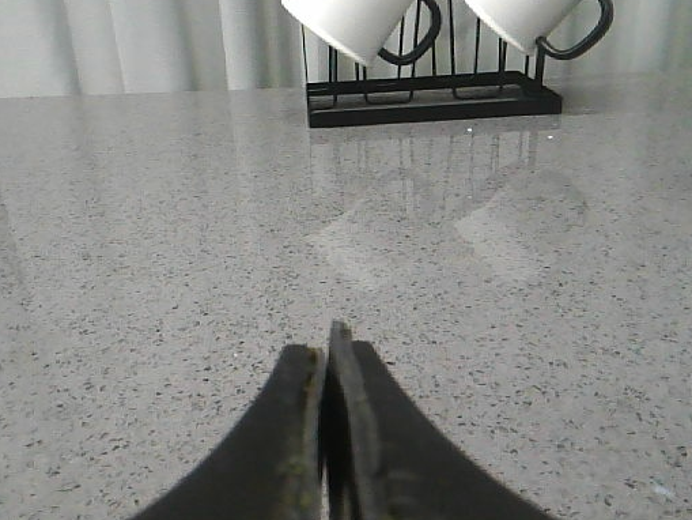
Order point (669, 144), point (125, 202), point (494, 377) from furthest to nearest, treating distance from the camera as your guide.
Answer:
point (669, 144) → point (125, 202) → point (494, 377)

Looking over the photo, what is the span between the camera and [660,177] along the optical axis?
0.443 metres

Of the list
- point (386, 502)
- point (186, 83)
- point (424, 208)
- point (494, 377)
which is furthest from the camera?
point (186, 83)

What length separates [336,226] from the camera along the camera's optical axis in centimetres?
39.4

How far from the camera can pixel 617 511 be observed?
0.201m

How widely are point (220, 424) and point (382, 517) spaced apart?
0.599 ft

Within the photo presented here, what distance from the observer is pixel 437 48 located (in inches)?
28.51

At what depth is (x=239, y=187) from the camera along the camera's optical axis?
46.5 cm

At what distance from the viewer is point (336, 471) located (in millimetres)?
103

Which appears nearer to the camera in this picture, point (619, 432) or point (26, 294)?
point (619, 432)

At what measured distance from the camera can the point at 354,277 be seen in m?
0.336

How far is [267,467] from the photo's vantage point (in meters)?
0.077

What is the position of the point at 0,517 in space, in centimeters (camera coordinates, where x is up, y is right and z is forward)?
(-7.9, -10.6, 20.5)

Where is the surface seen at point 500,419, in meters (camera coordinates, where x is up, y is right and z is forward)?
(-0.055, 0.054, 0.237)

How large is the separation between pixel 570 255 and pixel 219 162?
0.283 metres

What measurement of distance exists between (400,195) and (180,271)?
0.158 metres

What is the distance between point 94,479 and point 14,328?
0.117 metres

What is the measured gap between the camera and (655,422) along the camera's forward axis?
0.767 feet

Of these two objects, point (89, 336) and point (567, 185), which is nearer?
point (89, 336)

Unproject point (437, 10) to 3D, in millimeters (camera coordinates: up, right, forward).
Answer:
(209, 76, 557)

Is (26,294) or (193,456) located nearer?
(193,456)

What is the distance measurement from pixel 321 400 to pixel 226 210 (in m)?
0.338

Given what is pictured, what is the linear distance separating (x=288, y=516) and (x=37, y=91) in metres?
0.822
